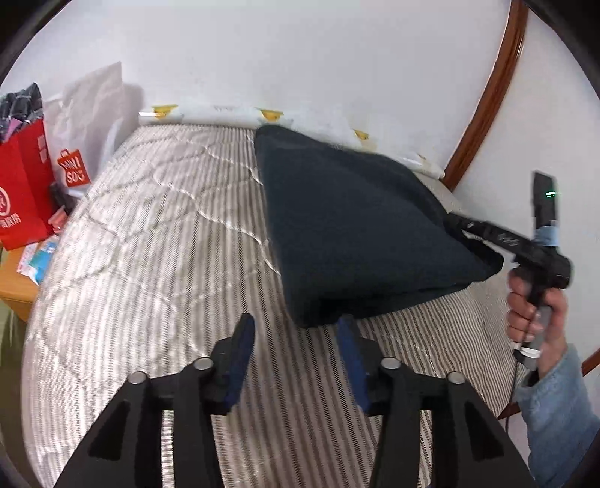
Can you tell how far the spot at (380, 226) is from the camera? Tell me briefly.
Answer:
The spot at (380, 226) appears at a camera distance of 19.5 cm.
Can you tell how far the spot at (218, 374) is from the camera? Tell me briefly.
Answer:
The spot at (218, 374) appears at a camera distance of 7.1 cm.
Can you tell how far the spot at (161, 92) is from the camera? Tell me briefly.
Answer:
The spot at (161, 92) appears at a camera distance of 34.8 cm.
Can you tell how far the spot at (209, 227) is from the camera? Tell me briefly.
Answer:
The spot at (209, 227) appears at a camera distance of 22.7 cm.
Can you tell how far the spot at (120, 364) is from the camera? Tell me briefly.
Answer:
The spot at (120, 364) appears at a camera distance of 11.6 cm.
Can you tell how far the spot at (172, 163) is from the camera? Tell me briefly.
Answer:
The spot at (172, 163) appears at a camera distance of 28.9 cm.
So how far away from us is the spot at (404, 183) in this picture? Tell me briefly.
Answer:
From where the picture was taken, the spot at (404, 183) is about 27.4 cm away.
